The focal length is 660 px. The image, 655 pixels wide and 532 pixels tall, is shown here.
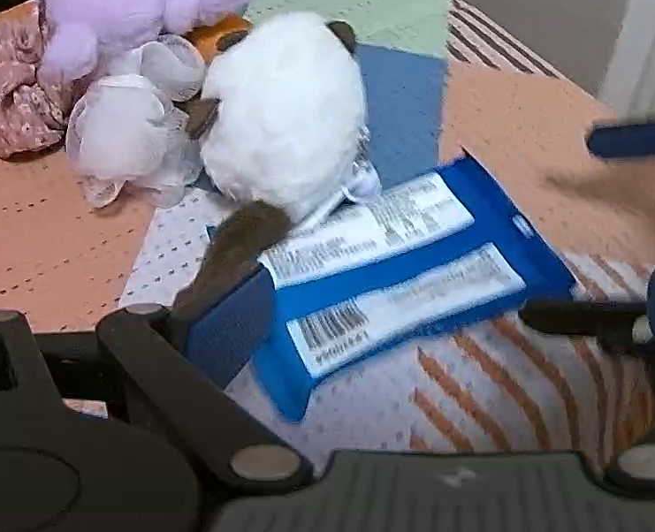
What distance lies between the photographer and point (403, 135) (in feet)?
1.025

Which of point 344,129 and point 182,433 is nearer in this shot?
point 182,433

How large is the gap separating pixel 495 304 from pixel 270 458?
0.185 metres

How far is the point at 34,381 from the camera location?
82 millimetres

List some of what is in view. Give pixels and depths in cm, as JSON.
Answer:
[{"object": "patchwork-covered table", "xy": [519, 121], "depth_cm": 31.8}, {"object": "lilac plush animal", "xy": [139, 2], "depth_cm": 26.0}, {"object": "white gauzy puff", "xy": [130, 121], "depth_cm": 26.3}]

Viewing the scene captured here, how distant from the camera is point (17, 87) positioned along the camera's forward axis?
0.957 feet

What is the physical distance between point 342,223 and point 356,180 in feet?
0.080

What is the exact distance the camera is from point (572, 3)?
0.913 m

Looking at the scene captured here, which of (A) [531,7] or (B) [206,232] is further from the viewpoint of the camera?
(A) [531,7]

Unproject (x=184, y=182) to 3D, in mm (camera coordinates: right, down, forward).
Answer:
(-64, -35, 286)

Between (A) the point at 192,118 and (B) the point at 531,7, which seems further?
(B) the point at 531,7

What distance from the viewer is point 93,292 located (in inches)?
10.49

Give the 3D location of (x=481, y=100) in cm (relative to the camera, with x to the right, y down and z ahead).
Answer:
(7.9, -8.6, 32.7)

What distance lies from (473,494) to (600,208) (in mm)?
256

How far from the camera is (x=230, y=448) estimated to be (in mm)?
73

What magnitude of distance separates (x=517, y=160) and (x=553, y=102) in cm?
5.2

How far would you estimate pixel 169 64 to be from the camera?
267 mm

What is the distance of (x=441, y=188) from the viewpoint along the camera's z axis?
10.70 inches
